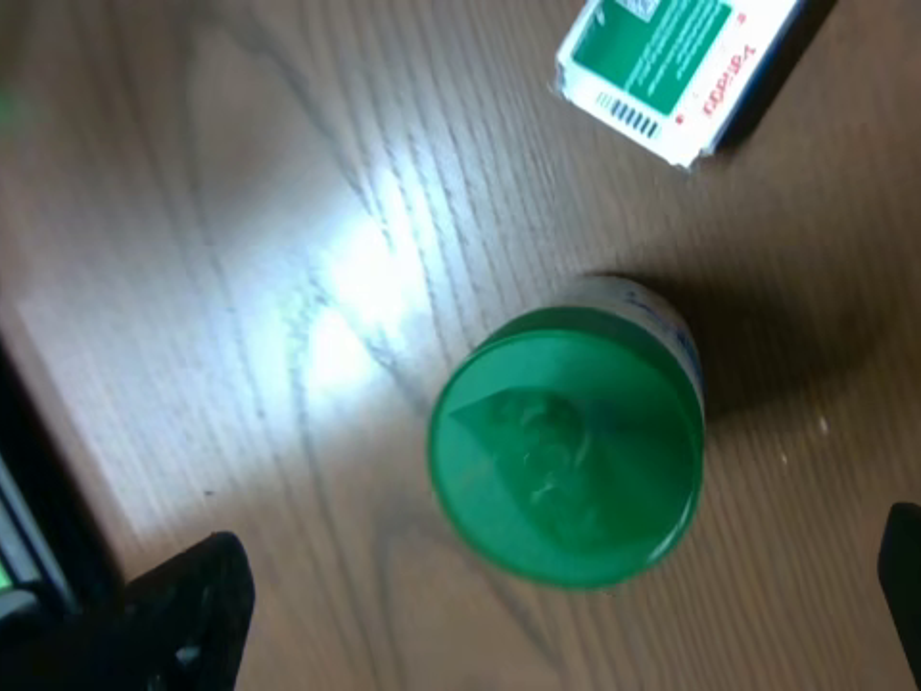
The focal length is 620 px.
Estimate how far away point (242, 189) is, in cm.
24.0
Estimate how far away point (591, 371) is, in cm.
13.8
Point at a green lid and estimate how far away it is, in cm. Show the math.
Pixel: (565, 421)
Edge pixels: (430, 447), (701, 447)
Size in pixels = 701 − 430 = 271 px
Physical size ≈ 6.4 cm
Distance = focal length × physical size ÷ size in pixels = 620 × 6.4 ÷ 271 = 14.6 cm
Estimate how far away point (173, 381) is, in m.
0.271
